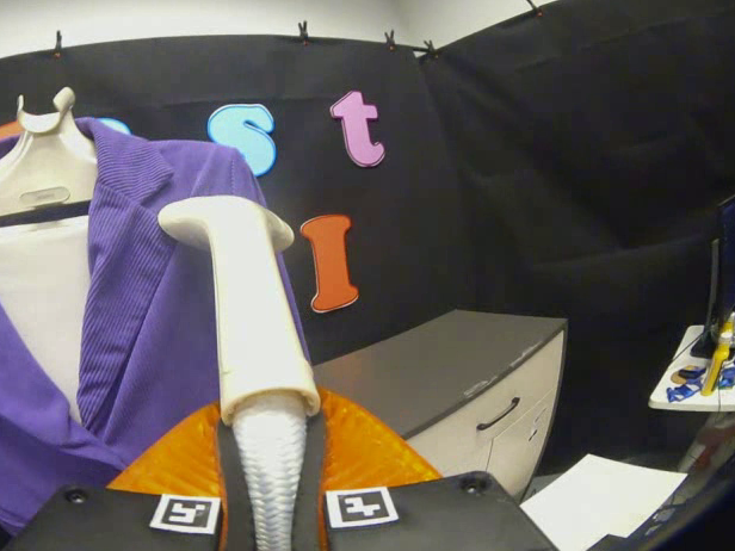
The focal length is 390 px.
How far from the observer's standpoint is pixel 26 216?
0.265 m

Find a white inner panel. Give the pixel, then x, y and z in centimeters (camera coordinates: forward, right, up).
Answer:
(39, 302), at (25.8, -28.5, -3.8)

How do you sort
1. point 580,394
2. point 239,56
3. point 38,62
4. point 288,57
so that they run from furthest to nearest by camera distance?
point 580,394, point 288,57, point 239,56, point 38,62

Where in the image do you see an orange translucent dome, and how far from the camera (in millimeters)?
[362,457], 95 millimeters

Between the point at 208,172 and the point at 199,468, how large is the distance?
36.1 cm

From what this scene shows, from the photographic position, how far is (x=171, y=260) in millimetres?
324

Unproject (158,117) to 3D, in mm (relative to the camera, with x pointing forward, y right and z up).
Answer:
(900, -576, 511)

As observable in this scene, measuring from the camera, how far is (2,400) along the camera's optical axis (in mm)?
203

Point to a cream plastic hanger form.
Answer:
(35, 174)

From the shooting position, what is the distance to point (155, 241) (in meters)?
0.317

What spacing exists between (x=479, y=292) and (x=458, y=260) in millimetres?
199

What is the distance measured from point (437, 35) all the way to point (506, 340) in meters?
1.969

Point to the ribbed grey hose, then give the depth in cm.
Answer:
(271, 480), 8.9 cm

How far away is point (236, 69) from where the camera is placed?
1.043 meters

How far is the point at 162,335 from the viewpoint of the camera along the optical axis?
0.312 m

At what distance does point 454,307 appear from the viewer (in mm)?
1520

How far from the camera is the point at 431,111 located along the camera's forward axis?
1524 millimetres

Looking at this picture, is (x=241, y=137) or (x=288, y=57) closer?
(x=241, y=137)

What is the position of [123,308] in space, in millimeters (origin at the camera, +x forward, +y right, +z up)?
(293, -209, -39)

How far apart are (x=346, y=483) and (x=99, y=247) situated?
0.313m

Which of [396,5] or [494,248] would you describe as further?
[396,5]

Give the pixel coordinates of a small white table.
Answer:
(721, 396)

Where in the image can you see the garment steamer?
(251, 311)
